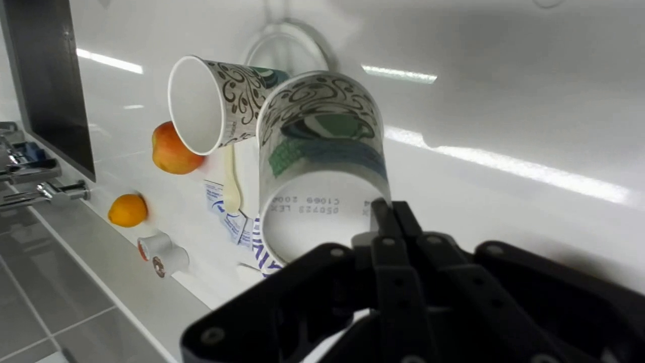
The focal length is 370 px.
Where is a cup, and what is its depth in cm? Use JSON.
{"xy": [323, 175], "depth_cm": 16.1}
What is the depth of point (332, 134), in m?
0.17
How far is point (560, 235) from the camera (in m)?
0.28
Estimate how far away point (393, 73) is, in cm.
33.0
